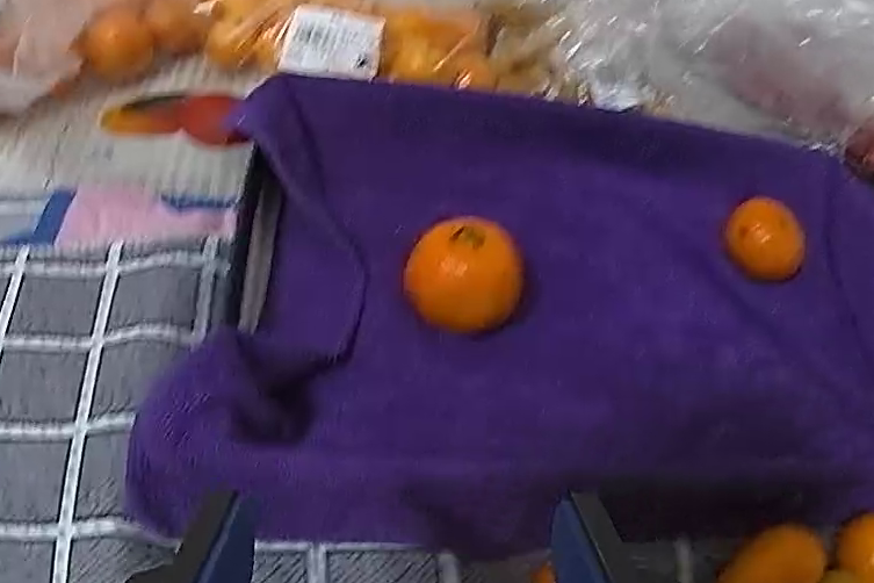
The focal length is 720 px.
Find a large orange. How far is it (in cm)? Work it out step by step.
Location: (462, 278)
Endpoints: (404, 275), (522, 275)
Apparent span = 522 − 404 = 118 px
Real span ≈ 4.4 cm
Depth = focal length × real span / apparent span = 720 × 4.4 / 118 = 26.8 cm
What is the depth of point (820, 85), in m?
0.344
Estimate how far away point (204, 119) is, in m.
0.350
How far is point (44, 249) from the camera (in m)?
0.277
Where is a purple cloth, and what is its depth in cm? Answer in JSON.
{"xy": [714, 398], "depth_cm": 27.3}
